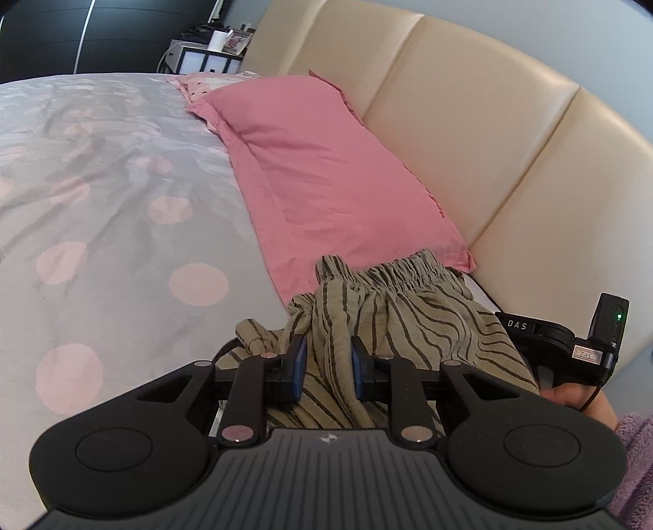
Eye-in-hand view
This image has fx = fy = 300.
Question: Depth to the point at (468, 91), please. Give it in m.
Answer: 0.564 m

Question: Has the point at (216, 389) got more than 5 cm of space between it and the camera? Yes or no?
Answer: yes

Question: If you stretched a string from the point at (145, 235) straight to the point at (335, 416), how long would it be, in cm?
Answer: 31.7 cm

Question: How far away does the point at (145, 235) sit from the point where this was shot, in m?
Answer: 0.321 m

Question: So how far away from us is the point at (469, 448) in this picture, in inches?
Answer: 2.0 in

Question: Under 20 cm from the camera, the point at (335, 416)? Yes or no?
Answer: yes

